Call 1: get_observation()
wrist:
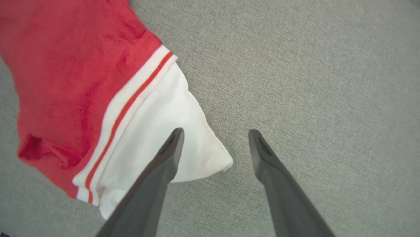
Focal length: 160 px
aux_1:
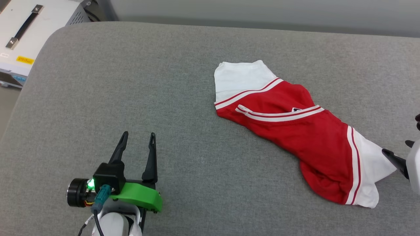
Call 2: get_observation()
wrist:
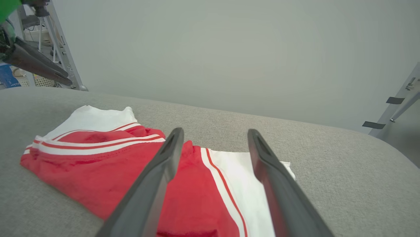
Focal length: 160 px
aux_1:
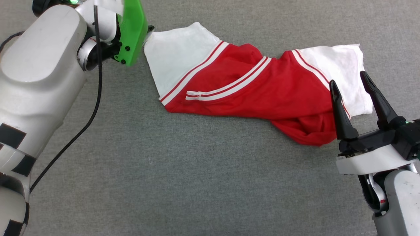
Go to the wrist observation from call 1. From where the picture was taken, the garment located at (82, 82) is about 11cm away.
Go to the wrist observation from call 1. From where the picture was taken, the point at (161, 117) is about 13cm away.
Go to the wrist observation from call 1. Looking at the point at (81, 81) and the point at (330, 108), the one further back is the point at (330, 108).
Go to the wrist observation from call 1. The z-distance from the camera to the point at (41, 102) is 10cm.
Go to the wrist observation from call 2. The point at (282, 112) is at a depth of 56cm.
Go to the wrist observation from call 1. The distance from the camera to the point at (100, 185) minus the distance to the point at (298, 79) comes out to -4cm.
